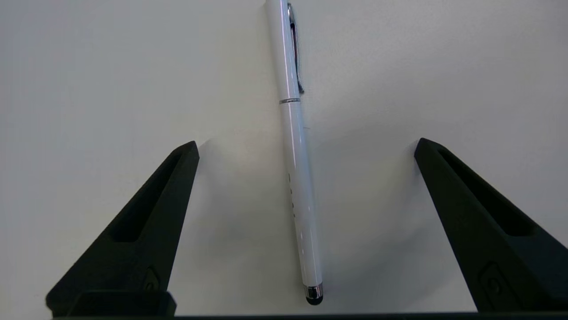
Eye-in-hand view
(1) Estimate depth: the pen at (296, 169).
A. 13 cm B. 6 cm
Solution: A. 13 cm
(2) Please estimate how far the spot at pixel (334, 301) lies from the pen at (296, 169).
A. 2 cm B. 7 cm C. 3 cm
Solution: B. 7 cm
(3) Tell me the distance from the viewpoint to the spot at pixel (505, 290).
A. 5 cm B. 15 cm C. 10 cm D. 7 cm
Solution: D. 7 cm
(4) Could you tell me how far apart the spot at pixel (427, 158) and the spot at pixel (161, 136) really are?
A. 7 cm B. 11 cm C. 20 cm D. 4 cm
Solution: B. 11 cm
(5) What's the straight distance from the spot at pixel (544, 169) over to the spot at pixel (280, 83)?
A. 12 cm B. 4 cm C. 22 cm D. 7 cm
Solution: A. 12 cm
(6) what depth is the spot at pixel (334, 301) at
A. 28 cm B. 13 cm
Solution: B. 13 cm
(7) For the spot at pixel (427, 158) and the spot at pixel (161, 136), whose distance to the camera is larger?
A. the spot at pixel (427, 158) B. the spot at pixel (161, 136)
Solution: B. the spot at pixel (161, 136)
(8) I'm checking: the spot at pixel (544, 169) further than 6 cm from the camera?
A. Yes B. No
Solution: A. Yes
